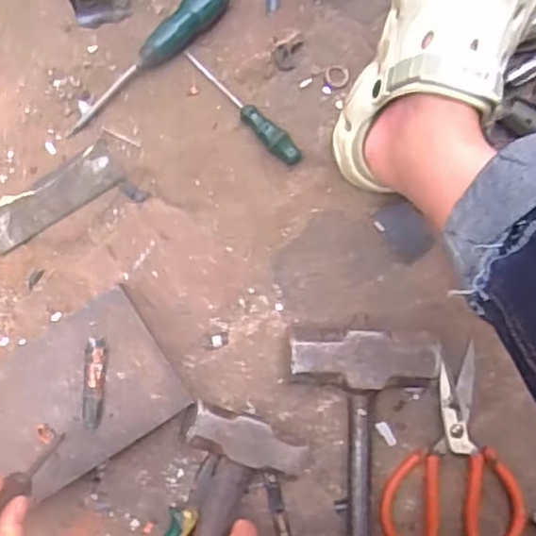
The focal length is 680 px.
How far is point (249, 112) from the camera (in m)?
0.594
